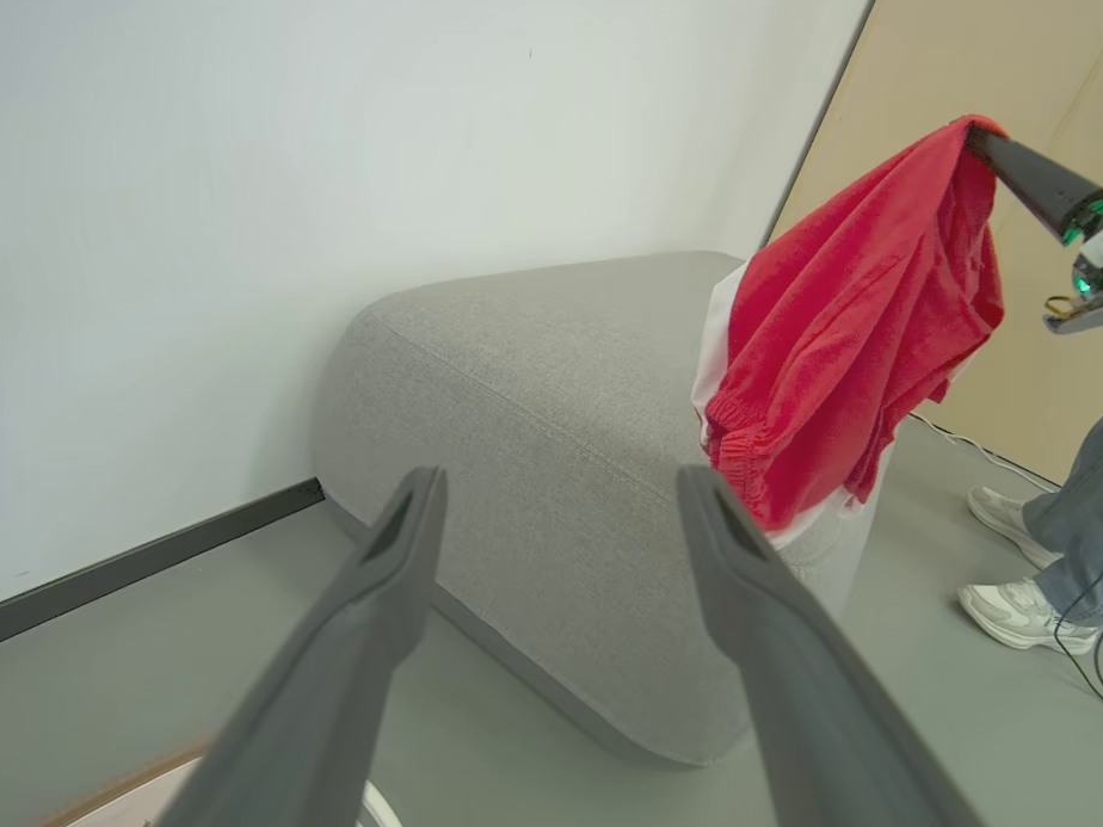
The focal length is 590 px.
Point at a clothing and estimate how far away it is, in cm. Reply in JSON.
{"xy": [868, 304], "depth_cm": 27.5}
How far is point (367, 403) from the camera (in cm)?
57.2
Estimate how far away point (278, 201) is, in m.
0.528
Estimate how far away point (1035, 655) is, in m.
0.926
